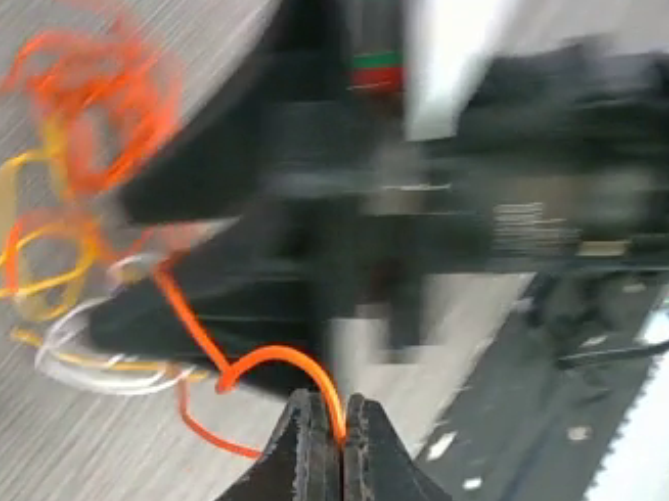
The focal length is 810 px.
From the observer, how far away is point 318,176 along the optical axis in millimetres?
156

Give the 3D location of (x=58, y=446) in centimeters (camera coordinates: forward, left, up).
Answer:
(32.2, 11.2, -8.0)

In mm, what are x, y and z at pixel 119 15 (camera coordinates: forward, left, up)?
(360, 93, 102)

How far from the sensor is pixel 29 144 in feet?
1.098

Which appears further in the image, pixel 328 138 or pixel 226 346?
pixel 226 346

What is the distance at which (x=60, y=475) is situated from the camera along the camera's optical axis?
321 mm

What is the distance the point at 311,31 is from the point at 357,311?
7.4 centimetres

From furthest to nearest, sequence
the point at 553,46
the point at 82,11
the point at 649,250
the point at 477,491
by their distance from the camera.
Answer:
the point at 553,46 → the point at 477,491 → the point at 82,11 → the point at 649,250

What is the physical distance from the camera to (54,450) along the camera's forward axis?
12.65 inches

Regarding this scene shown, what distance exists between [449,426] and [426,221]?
0.843 ft

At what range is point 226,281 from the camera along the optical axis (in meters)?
0.193

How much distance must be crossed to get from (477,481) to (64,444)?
0.208 m

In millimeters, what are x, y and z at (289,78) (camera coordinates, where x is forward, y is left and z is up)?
(216, 12, 45)

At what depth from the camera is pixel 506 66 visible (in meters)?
0.199

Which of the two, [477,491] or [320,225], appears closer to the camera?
[320,225]

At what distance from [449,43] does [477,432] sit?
0.948 feet

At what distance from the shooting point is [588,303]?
451 mm

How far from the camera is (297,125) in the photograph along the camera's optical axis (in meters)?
0.164

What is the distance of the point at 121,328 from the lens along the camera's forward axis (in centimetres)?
22.6

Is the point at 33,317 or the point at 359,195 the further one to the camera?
the point at 33,317

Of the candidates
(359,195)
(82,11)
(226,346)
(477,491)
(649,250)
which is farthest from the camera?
(477,491)

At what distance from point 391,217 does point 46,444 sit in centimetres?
21.6

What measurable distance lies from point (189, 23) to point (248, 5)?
0.106 ft
